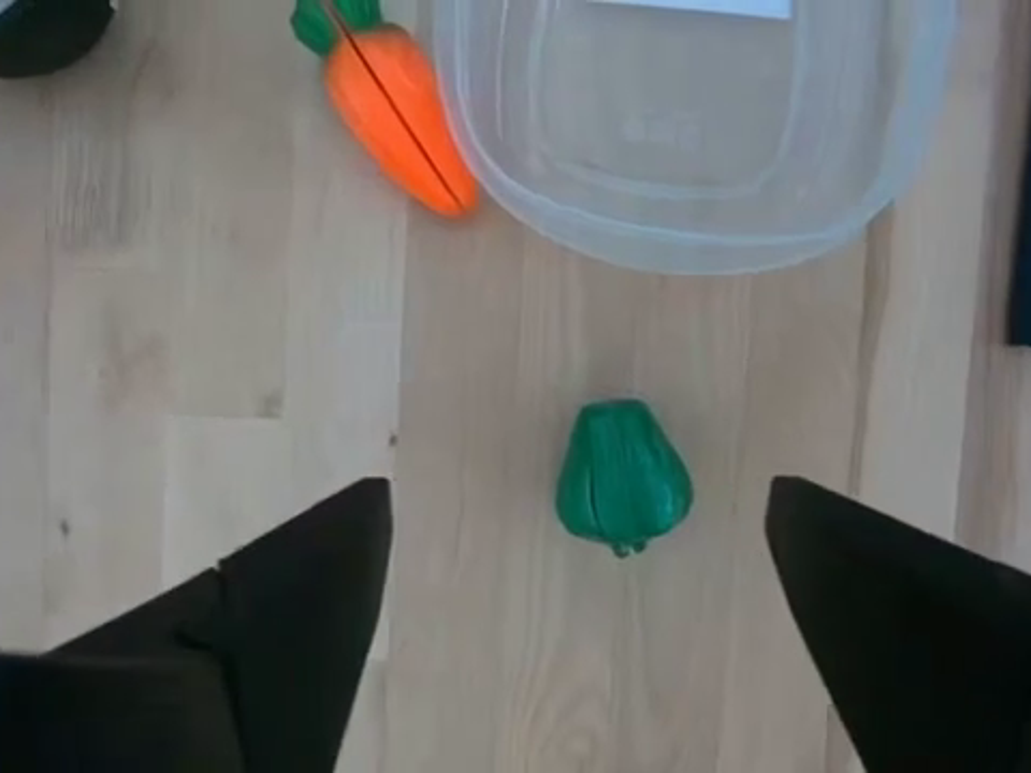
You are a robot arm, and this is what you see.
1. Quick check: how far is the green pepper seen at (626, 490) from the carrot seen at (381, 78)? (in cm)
16.9 cm
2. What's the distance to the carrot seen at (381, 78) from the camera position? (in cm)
24.0 cm
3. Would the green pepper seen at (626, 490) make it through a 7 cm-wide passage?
Yes
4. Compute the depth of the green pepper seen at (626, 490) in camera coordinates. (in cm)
25.2 cm
